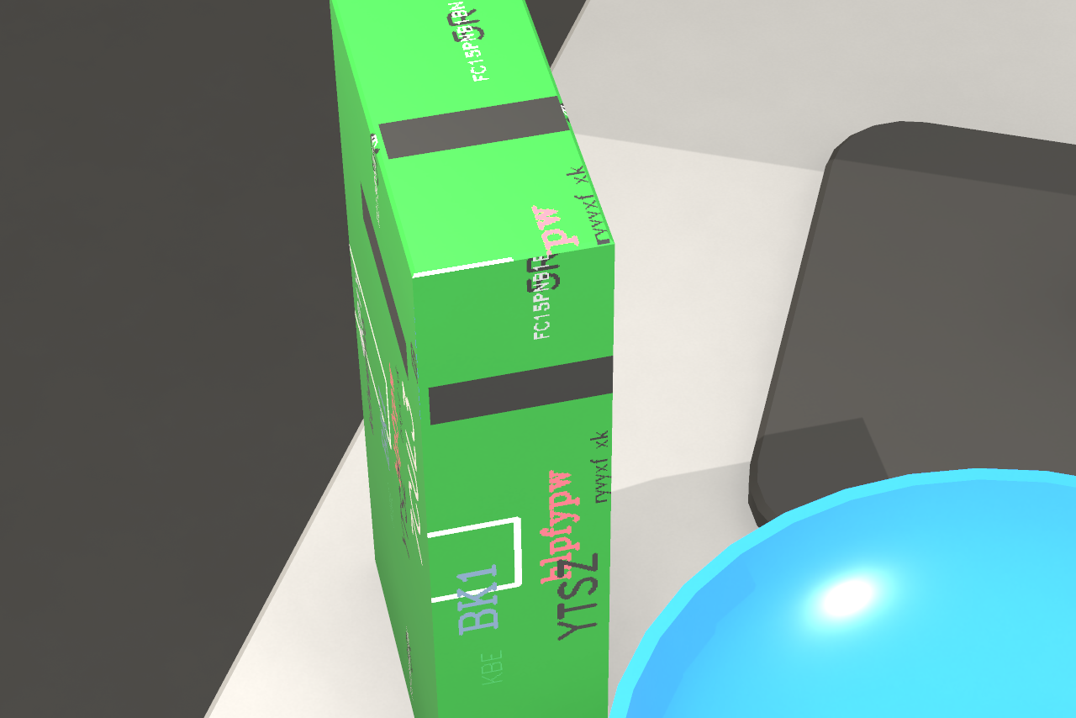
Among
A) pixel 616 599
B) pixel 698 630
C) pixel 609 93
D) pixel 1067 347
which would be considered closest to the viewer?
pixel 698 630

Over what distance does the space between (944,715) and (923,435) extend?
19.1 cm

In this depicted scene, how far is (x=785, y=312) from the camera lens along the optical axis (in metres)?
0.754

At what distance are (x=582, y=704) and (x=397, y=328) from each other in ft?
0.368

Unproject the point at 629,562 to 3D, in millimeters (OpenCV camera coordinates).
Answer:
(23, 52, 692)

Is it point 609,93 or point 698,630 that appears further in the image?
point 609,93

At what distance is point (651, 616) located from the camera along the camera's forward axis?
2.228 feet

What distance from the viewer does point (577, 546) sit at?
56.6cm

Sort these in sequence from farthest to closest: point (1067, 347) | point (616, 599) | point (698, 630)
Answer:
point (1067, 347)
point (616, 599)
point (698, 630)

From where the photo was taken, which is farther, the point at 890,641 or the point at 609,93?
the point at 609,93

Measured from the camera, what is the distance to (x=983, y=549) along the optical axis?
0.532 metres

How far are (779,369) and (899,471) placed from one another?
4.7 centimetres

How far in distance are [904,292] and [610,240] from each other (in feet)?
0.835

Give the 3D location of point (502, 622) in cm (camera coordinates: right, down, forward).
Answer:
(-0.8, 5.6, 57.8)

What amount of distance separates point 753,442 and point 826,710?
20.4cm

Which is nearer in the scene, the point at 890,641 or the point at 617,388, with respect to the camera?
the point at 890,641

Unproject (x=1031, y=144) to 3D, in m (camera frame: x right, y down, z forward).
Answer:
(0.143, -0.062, 0.787)

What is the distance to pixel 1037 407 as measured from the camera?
0.714m

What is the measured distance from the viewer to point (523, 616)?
22.77 inches

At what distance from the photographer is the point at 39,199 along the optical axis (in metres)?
1.922

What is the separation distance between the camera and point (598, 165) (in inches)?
31.39

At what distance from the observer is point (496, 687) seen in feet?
1.948

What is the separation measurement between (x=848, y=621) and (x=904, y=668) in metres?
0.014
